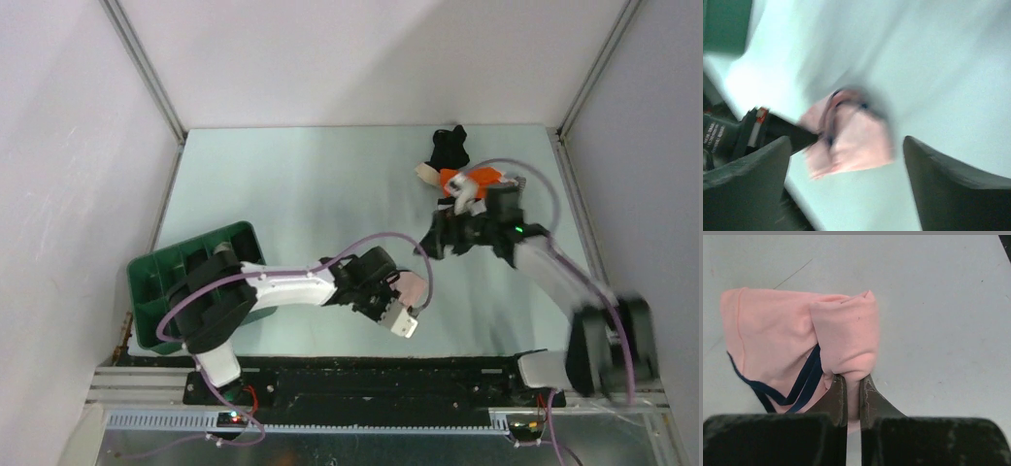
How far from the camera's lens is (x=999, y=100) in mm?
204

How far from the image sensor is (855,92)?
11.16 inches

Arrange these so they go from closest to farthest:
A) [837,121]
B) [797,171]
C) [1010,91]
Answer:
[1010,91], [837,121], [797,171]

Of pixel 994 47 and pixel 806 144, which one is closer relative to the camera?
pixel 994 47

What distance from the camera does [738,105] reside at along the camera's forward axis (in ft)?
1.390

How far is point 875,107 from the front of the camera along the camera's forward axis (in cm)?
26.8

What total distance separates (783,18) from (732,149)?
252 millimetres

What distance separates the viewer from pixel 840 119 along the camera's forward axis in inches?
11.42

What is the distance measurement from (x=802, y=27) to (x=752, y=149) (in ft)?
0.709

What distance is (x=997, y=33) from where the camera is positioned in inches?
8.08

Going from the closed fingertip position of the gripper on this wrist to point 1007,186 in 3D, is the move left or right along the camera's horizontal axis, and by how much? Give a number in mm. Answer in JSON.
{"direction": "right", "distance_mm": 51}

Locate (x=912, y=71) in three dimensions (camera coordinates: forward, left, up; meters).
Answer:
(0.246, -0.064, 0.052)

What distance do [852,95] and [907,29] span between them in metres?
0.107

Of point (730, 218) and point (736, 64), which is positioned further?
point (736, 64)

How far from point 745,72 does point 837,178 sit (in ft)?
0.961

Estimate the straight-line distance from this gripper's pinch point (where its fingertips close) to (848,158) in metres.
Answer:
0.138

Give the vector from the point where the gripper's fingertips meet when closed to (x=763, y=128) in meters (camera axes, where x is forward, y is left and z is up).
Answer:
(0.079, 0.098, 0.004)

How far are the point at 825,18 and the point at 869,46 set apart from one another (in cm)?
9.1

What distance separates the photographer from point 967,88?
218 mm

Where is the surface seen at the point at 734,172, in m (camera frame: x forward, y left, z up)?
(0.079, 0.048, -0.022)

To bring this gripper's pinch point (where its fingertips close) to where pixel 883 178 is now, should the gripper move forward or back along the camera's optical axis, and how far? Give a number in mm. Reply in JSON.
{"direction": "forward", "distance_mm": 114}

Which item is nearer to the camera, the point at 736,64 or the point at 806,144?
the point at 806,144

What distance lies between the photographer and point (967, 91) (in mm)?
218

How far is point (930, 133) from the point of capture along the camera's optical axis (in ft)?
0.774

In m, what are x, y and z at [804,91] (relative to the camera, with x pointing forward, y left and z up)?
(0.331, 0.085, 0.038)

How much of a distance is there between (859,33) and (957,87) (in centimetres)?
14.2

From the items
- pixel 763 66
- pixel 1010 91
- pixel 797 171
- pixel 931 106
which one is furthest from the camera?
pixel 763 66
